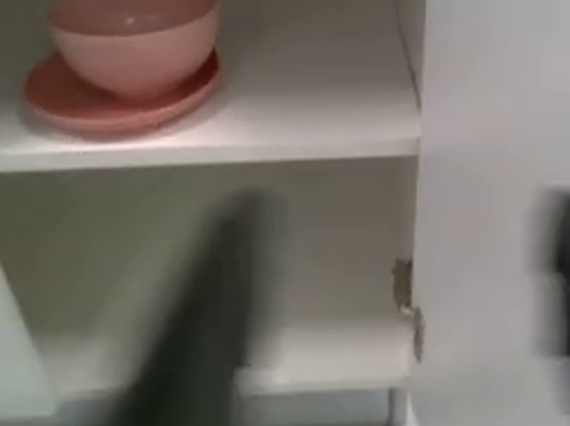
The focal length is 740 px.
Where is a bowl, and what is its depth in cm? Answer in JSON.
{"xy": [145, 8], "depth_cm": 66.9}
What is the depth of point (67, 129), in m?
0.60
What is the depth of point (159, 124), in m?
0.60
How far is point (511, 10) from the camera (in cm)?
39.0
